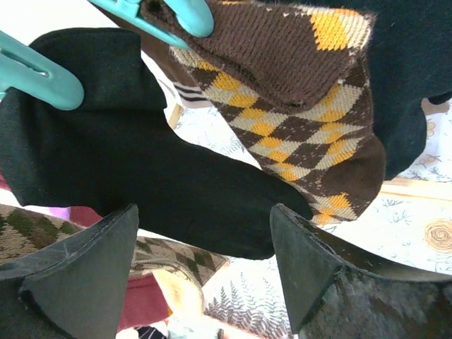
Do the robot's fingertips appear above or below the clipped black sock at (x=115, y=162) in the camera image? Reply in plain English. The robot's fingertips appear below the clipped black sock at (x=115, y=162) in the camera image.
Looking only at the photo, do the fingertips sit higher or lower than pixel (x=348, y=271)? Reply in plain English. The fingertips are higher in the photo.
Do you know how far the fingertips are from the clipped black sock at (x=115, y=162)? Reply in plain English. The distance from the fingertips to the clipped black sock at (x=115, y=162) is 4.7 centimeters.
